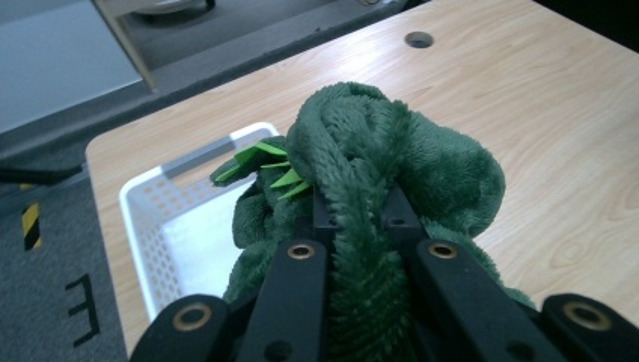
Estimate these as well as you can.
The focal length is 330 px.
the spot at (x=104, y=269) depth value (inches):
38.5
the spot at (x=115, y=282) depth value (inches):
13.8
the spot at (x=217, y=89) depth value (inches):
20.2
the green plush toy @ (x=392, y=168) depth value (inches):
3.8
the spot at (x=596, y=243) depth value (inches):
13.6
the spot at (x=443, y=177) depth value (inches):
4.0
